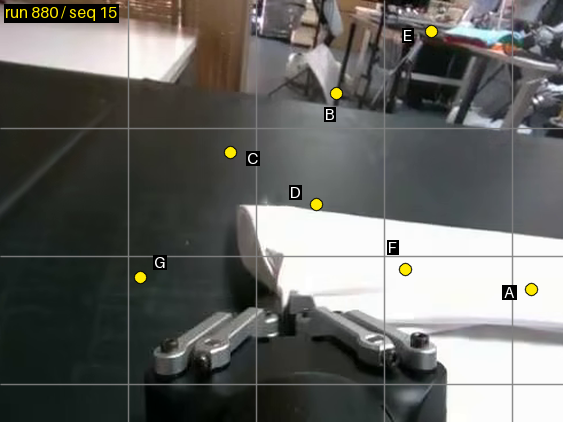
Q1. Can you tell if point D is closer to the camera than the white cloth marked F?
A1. Nope

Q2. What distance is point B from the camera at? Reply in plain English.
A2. The distance between the lens and point B is 3.26 m.

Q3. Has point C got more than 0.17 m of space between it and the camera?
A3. Yep

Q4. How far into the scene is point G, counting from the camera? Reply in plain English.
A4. In this image, the depth of point G is roughly 0.23 m.

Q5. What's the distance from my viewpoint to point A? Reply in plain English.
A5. The distance from the camera to point A is 0.27 m.

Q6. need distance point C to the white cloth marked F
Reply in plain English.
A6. The segment joining point C and the white cloth marked F has a length of 0.22 m.

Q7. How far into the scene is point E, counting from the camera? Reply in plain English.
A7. Point E lies at roughly 2.17 m from the camera.

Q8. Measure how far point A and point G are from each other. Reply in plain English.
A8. Measured in 3D, the distance from point A to point G is 0.26 m.

